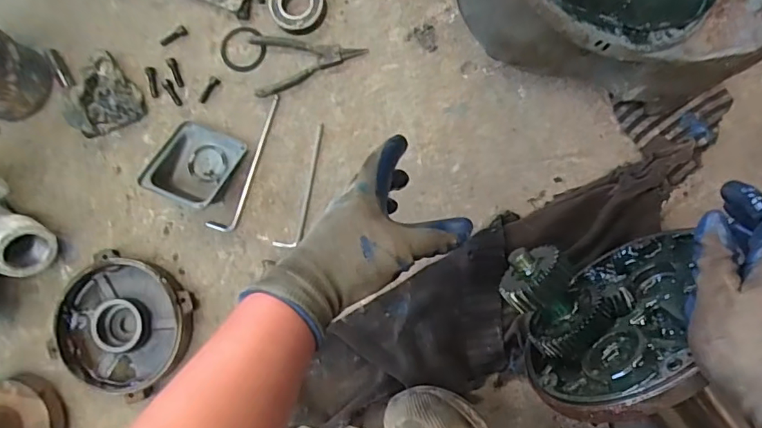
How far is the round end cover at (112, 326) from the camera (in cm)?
62.2
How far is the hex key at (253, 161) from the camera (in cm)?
61.2
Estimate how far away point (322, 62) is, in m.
0.63
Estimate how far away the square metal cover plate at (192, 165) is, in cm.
61.8
